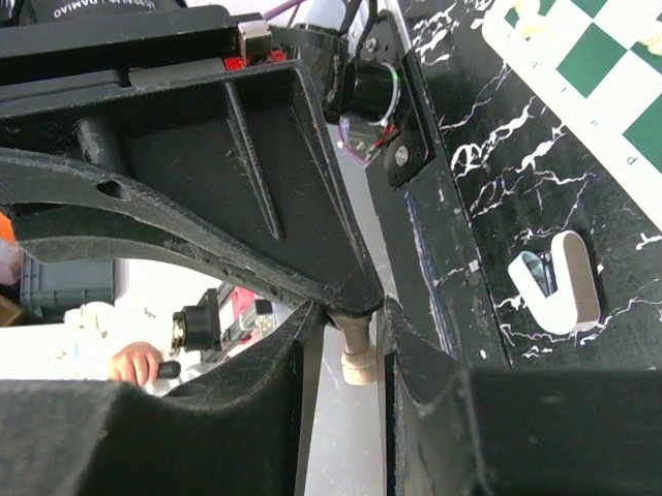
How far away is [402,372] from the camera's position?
0.267ft

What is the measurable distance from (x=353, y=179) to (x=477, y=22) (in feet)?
0.778

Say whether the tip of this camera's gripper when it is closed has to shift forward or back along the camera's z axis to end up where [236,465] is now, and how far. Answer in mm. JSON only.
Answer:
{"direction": "back", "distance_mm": 86}

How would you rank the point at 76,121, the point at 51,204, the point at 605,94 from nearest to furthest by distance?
the point at 76,121
the point at 51,204
the point at 605,94

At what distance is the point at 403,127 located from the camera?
467 mm

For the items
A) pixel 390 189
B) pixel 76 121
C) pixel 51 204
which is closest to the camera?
pixel 76 121

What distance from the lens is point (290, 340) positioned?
0.344ft

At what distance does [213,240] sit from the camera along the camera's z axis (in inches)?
5.17

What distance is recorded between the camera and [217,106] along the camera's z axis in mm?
140

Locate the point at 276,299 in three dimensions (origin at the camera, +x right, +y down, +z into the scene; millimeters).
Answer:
(-18, 17, 154)

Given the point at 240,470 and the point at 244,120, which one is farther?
the point at 244,120

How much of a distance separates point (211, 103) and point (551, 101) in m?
0.267

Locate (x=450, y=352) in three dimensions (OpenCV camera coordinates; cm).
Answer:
(11.0, 9.6, 40.3)

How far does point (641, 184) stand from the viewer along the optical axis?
25.3 cm

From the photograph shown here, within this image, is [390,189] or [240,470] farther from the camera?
[390,189]

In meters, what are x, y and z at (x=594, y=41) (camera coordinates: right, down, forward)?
(0.174, -0.137, 0.281)

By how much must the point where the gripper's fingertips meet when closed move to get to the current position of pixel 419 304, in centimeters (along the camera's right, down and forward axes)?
(8.4, 3.7, 29.5)

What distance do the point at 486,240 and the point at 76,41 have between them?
0.316 m

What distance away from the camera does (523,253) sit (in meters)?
0.314

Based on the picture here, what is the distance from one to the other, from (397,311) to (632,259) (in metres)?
0.217

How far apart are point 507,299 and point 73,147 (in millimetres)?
309

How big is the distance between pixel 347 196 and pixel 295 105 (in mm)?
35

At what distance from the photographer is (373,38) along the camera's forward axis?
513 millimetres

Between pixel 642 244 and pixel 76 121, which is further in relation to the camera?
pixel 642 244

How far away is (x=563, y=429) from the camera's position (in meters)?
0.030

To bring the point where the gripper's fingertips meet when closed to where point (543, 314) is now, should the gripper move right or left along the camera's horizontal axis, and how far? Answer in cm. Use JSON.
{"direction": "right", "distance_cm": 13.6}

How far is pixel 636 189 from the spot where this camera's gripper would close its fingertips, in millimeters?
217
